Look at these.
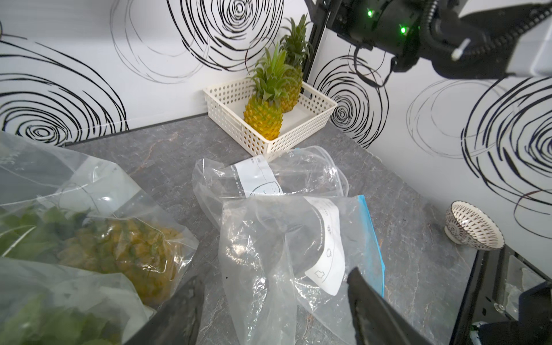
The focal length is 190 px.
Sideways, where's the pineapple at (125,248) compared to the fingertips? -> left by 6.7 inches
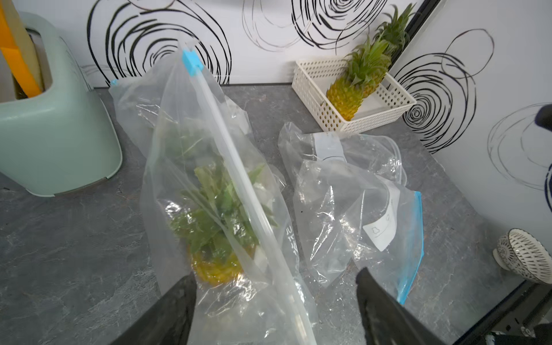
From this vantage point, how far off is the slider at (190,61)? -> 5.1 inches
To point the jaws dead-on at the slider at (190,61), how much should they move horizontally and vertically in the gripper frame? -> left by 2.2 inches, up by 3.7 inches
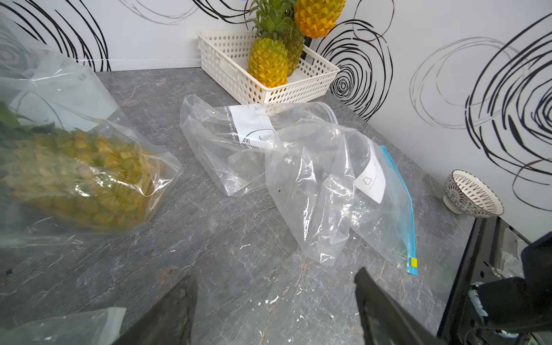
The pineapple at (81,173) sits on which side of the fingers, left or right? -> left
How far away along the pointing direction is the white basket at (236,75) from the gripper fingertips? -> 16.3 inches
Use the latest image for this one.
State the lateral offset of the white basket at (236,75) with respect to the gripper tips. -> left by 3.3 inches
